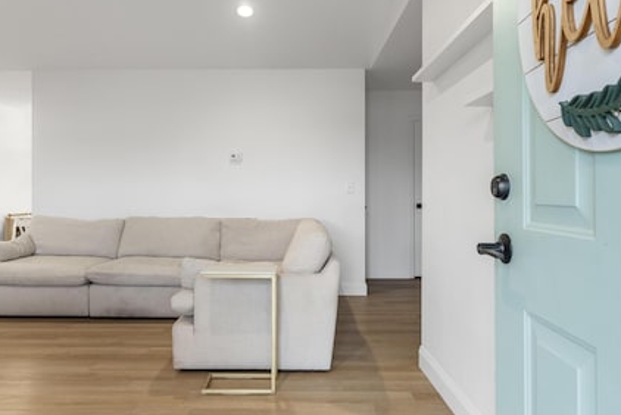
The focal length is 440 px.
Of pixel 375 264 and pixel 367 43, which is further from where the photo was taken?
pixel 375 264

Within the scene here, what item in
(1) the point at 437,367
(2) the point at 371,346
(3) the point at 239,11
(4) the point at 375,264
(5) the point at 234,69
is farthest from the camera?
(4) the point at 375,264

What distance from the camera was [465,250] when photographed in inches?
85.3

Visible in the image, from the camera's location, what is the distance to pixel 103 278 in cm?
377

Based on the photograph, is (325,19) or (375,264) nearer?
(325,19)

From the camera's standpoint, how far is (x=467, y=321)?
2150mm

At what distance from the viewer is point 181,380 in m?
2.65

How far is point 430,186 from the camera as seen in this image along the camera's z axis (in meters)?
2.70

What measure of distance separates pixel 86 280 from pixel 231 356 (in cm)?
183

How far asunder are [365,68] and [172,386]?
3608 mm

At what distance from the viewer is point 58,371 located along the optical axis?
2737 millimetres

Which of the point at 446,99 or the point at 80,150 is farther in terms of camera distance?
the point at 80,150

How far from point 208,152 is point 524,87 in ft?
13.8

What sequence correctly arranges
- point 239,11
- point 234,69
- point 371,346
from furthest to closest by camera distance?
point 234,69 > point 239,11 > point 371,346

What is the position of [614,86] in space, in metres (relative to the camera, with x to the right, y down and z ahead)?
(0.43, -0.17, 0.64)

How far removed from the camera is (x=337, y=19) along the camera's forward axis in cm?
395

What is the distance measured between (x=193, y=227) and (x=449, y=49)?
3.20 meters

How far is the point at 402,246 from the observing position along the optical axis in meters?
5.62

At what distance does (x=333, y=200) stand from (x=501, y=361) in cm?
379

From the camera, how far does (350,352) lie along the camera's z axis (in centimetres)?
315

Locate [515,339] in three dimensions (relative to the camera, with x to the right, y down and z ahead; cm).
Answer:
(43, 28, 98)

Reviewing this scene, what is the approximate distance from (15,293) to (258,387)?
257 cm

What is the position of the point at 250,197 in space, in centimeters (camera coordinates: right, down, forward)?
(-67, -11, 482)
